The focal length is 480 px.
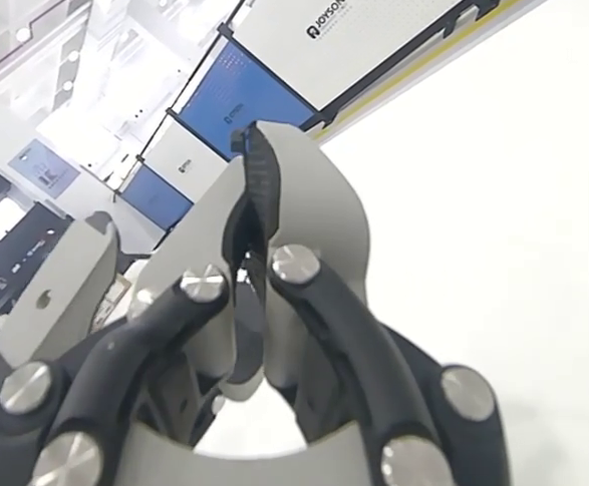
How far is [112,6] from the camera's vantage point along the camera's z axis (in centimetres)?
736.7

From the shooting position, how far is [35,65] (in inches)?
288.59

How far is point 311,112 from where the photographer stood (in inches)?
131.46

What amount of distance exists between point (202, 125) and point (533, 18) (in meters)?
3.846

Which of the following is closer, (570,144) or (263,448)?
(570,144)

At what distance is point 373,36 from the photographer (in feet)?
8.608

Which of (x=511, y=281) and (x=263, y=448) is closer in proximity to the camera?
(x=511, y=281)

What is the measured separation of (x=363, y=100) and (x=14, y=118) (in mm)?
4622

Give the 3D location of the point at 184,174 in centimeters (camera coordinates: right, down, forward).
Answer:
(-117.4, -77.4, 478.3)

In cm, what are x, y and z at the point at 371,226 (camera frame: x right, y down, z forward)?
(7.1, -2.0, 42.6)

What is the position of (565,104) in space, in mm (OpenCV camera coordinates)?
(183, -96, 309)

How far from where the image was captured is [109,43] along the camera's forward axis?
745.8 centimetres

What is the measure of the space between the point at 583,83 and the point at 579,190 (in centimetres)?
10.0

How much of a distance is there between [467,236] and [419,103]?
0.835ft

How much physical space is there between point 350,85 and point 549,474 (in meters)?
3.048

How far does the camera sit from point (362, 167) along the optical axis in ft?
1.742

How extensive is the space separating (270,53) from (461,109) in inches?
114.34

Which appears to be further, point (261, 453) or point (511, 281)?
point (261, 453)

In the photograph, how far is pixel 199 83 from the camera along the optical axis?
3570 millimetres

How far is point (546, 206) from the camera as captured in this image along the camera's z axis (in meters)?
0.272

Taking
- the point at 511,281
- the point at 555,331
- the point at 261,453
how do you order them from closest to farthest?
the point at 555,331 < the point at 511,281 < the point at 261,453

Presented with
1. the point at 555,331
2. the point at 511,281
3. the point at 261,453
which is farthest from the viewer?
the point at 261,453

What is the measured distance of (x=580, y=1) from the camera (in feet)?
1.209
